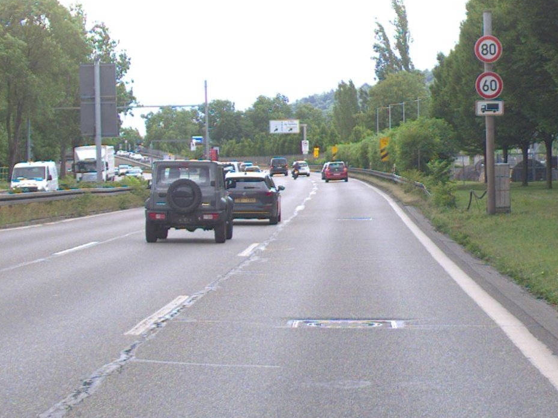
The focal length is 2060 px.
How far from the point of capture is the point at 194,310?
881 inches

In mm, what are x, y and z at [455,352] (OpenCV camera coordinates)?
(1479, 1199, 17238)

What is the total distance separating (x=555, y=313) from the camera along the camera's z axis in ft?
72.5

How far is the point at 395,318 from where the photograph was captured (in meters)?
21.2

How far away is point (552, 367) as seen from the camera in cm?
1599

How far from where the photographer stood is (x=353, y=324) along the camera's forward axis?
67.5ft

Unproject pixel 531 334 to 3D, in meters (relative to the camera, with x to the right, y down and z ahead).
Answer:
(2.36, 1.17, 19.12)

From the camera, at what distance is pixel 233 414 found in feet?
41.7

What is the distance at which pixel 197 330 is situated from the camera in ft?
63.6

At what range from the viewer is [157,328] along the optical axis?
1930cm

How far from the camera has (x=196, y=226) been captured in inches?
1631

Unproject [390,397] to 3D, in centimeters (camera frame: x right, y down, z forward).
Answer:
(74, 125, 1369)
